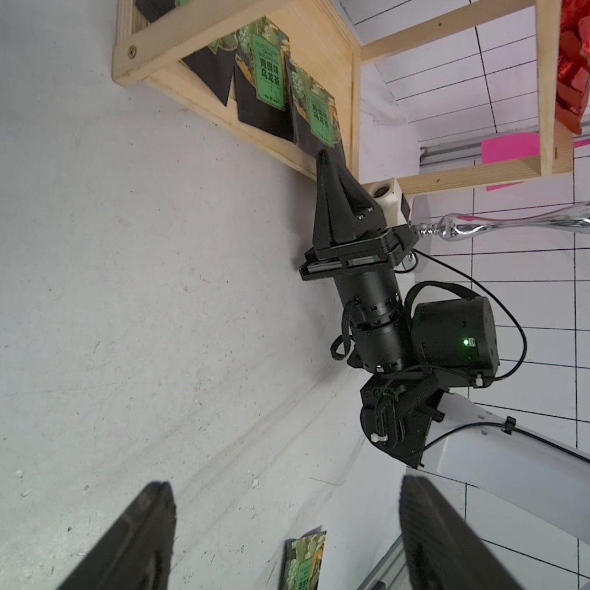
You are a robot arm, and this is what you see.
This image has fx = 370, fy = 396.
Input: How do I reposition the tool tip sideways and up or down so it's aimed at the pinched sachet at pixel [319, 111]?
Output: Needs 1.7 inches right and 2.5 inches up to point at the pinched sachet at pixel [319, 111].
Input: Question for the scene: gripper goes 18 inches ahead in its facing direction — is the pinched sachet at pixel [319, 111] still beyond it? (Y/N)
Output: N
